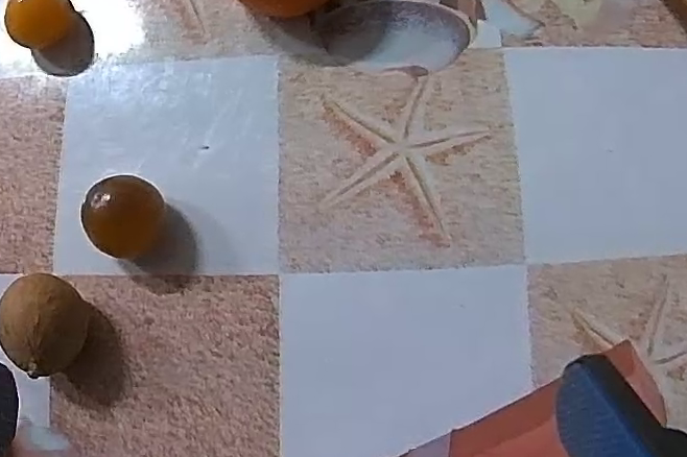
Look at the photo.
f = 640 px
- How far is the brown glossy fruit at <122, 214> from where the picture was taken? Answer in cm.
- I'd say 15.9 cm.
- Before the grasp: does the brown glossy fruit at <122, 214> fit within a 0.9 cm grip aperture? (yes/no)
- no
